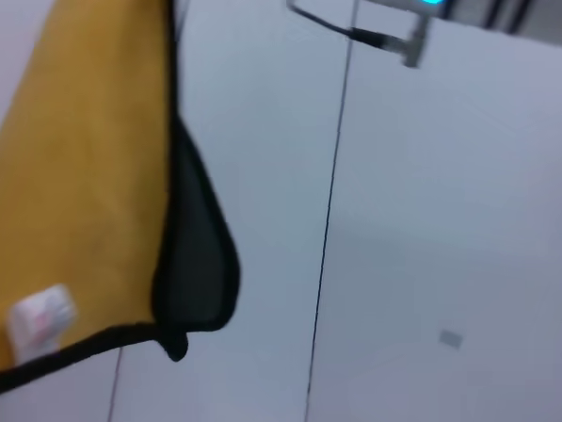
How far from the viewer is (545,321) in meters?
0.795

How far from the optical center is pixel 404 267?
815 mm

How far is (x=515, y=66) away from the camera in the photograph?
2.828 ft

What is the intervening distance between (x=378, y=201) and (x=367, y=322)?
17.4cm

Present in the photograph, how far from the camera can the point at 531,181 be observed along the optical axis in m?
0.829

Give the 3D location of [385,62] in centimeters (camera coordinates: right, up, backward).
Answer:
(15.8, 22.5, -87.1)

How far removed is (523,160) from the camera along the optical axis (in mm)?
835

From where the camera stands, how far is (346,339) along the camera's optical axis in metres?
0.800

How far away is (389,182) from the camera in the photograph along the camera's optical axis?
83.8 cm

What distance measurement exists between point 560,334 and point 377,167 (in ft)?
1.111

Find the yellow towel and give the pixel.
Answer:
(78, 189)

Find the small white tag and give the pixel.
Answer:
(40,319)

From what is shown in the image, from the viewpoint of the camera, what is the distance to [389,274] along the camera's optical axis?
0.814 m

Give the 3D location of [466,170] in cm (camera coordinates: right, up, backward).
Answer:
(26.9, 6.0, -83.7)

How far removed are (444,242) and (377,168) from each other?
144 mm

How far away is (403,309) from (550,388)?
217mm
